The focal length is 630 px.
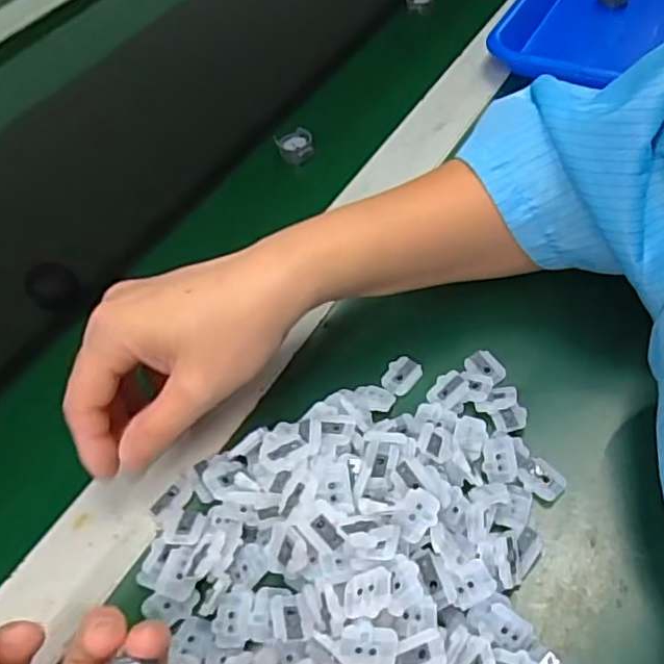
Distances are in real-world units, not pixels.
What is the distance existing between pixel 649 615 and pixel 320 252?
0.216 meters

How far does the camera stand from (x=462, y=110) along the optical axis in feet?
1.539

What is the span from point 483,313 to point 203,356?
17.2 cm

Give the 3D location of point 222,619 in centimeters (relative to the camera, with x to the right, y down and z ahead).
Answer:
(-4.3, 12.3, 28.0)

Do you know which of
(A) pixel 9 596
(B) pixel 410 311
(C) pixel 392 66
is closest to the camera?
(A) pixel 9 596

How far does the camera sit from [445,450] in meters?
0.298

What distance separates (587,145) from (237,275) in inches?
6.57

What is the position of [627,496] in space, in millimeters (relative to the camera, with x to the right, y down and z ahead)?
(142, 79, 281)

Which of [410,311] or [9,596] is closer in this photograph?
[9,596]

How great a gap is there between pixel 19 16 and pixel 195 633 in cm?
71.7

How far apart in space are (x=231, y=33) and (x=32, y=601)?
69.0 centimetres

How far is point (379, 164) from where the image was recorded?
44.7 cm

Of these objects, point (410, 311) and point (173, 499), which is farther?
point (410, 311)

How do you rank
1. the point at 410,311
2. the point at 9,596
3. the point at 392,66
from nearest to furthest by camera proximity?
the point at 9,596 < the point at 410,311 < the point at 392,66

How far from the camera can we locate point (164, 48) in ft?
2.524

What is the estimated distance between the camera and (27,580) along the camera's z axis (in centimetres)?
32.1

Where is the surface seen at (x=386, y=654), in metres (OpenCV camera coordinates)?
(0.023, 0.124, 0.242)

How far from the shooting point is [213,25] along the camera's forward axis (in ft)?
2.572

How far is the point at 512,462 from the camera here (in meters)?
0.292

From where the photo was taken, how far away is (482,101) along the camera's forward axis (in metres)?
0.478

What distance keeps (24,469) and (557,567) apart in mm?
283

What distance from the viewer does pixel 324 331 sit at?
380 mm
